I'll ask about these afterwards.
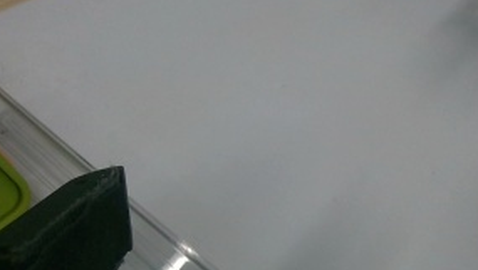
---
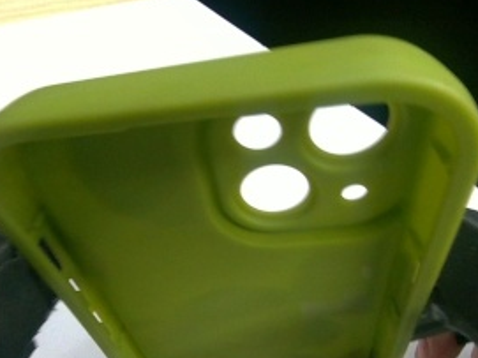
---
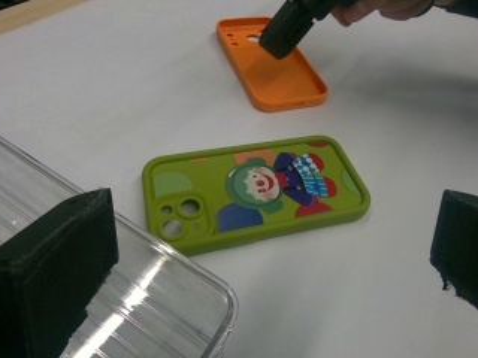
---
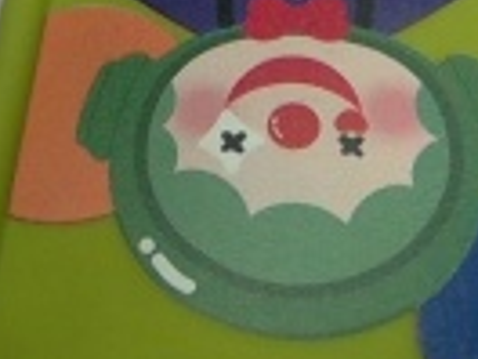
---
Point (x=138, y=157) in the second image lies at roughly 6.3 centimetres from the camera.
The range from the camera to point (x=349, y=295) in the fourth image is 7.2 centimetres.
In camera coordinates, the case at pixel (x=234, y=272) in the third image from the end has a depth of 8.2 centimetres.
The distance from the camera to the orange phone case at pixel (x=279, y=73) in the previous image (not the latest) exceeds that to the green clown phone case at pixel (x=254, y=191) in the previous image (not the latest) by 11.0 centimetres.
